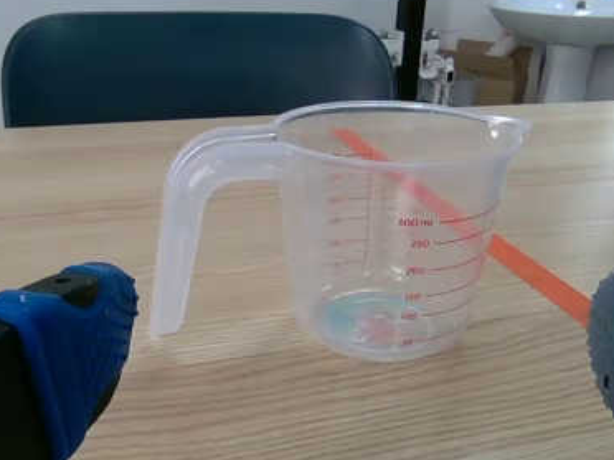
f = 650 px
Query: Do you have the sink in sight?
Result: yes
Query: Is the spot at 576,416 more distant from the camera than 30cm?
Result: no
